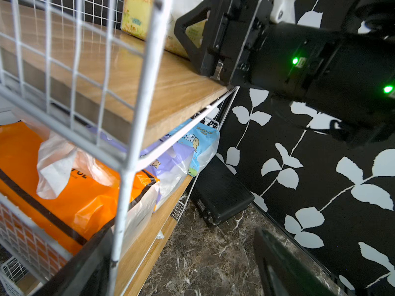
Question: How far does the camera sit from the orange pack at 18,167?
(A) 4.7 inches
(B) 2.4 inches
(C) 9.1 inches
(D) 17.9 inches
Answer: A

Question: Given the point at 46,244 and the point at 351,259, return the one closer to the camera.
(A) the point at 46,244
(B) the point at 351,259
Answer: A

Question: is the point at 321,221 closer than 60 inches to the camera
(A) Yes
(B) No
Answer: A

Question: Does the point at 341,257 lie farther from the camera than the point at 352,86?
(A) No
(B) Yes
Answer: B

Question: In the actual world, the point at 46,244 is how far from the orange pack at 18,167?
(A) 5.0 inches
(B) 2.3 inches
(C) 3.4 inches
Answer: B

